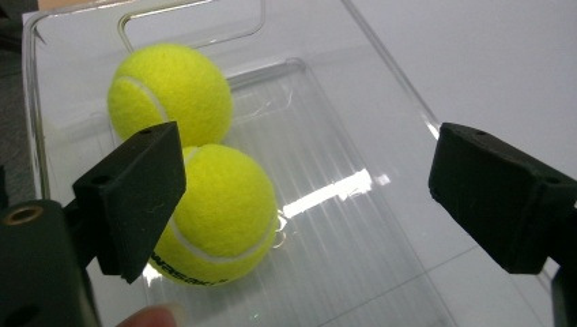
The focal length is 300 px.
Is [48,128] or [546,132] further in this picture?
[546,132]

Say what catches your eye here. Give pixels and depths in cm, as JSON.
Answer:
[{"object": "tray", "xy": [354, 232], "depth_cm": 18.2}]

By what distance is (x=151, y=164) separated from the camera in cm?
7.8

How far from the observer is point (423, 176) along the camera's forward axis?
203mm

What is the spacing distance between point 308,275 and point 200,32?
0.210m

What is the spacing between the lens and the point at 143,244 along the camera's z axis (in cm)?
7.3

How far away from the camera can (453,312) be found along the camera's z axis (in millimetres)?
168

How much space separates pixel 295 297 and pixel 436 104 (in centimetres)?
17.9

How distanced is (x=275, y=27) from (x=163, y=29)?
9.4cm

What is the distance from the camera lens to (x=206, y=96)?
0.491ft

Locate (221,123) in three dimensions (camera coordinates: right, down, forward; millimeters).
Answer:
(-36, -22, 160)

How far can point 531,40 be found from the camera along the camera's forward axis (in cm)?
27.3

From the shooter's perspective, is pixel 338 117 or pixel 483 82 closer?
pixel 338 117

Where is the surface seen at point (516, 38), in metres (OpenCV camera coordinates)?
(0.212, -0.116, 0.273)

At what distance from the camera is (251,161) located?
0.143 m

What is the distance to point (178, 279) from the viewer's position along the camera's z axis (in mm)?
129

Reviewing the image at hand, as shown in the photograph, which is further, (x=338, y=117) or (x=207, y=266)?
(x=338, y=117)

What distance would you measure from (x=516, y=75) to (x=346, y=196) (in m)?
0.196
